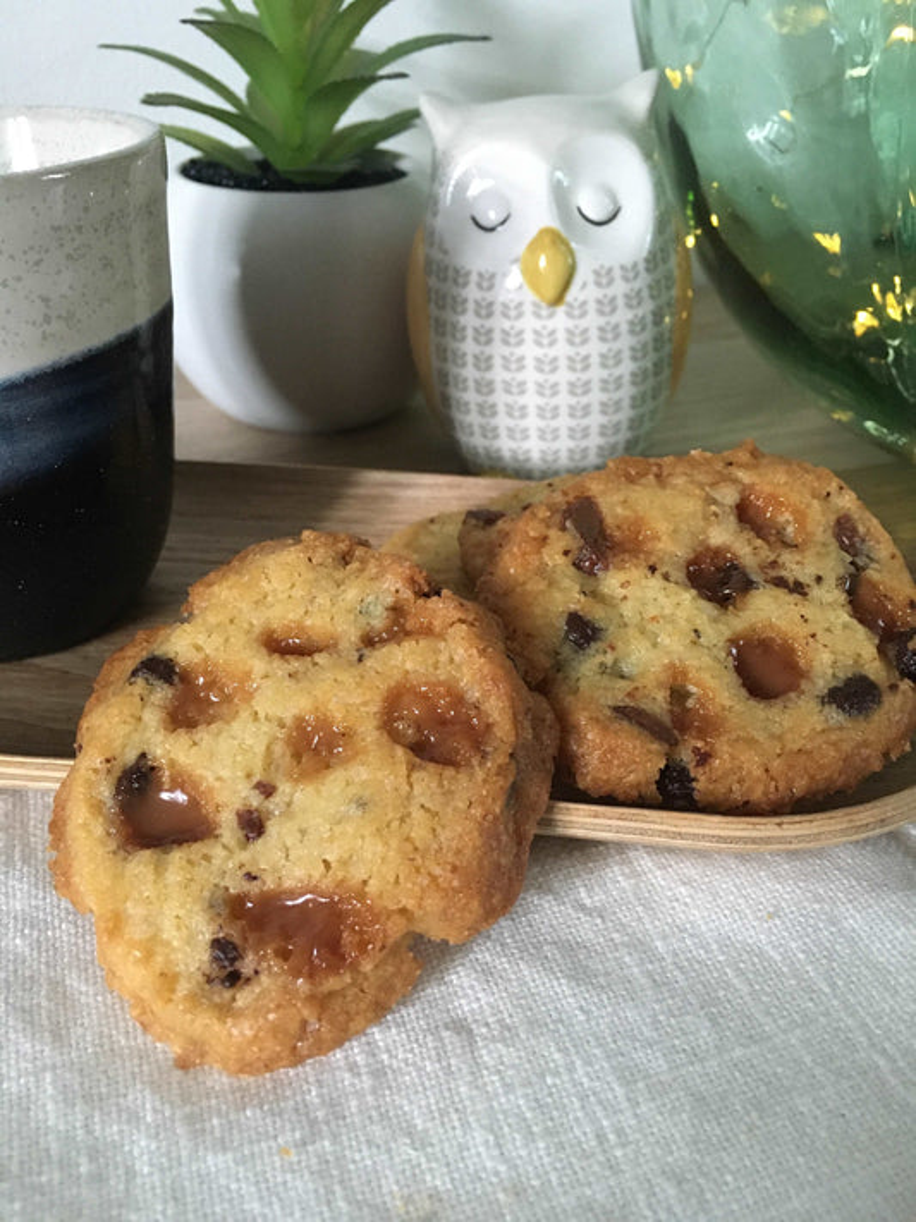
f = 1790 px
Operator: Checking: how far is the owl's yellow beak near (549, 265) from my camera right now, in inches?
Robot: roughly 16.7 in
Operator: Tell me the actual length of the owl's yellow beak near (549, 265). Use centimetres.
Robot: roughly 1.9 cm
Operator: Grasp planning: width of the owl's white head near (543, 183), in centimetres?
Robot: roughly 5.3 cm
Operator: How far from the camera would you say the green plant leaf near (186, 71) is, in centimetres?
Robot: roughly 45.1 cm
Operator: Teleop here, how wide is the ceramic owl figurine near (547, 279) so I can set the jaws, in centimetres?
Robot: roughly 6.8 cm
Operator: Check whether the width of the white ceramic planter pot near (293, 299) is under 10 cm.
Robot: yes
